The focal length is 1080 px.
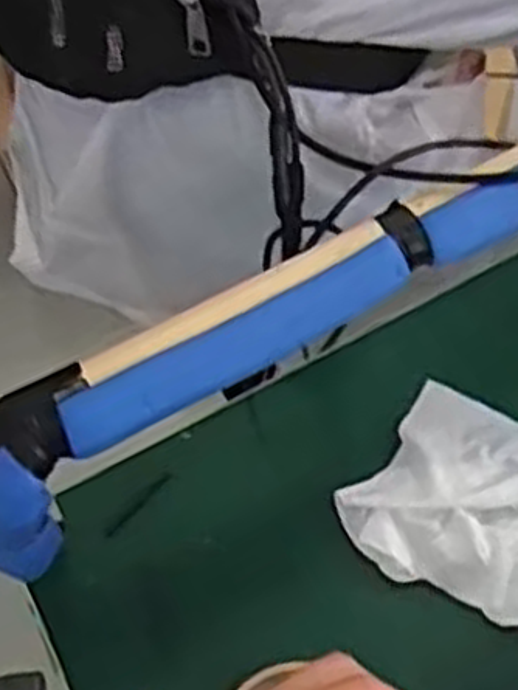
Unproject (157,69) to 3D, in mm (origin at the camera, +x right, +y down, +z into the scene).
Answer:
(-59, -158, 608)

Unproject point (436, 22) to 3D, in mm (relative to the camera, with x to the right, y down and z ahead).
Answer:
(105, -191, 621)

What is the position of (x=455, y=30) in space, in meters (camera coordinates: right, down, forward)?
(0.119, -0.189, 0.632)

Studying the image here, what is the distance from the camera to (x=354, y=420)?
65.1 centimetres

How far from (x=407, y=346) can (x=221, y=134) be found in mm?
173

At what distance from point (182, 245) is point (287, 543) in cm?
20.9

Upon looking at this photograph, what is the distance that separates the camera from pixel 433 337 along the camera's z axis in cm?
66.9

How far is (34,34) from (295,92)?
0.524ft

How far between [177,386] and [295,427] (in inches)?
5.58

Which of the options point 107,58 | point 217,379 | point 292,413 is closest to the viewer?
point 217,379

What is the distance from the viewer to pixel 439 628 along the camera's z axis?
591 millimetres

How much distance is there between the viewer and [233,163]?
25.82 inches

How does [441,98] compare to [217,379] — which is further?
[441,98]

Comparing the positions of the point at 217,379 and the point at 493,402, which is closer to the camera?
the point at 217,379

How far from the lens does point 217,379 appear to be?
1.761ft

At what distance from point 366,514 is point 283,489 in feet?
0.182

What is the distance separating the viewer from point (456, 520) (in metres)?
0.592

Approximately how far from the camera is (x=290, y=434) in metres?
0.653

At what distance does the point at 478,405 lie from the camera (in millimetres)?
643

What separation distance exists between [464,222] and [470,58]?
0.687 ft

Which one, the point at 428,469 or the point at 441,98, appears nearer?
the point at 428,469

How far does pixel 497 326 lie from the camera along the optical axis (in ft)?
2.200

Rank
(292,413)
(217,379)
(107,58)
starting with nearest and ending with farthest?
1. (217,379)
2. (107,58)
3. (292,413)
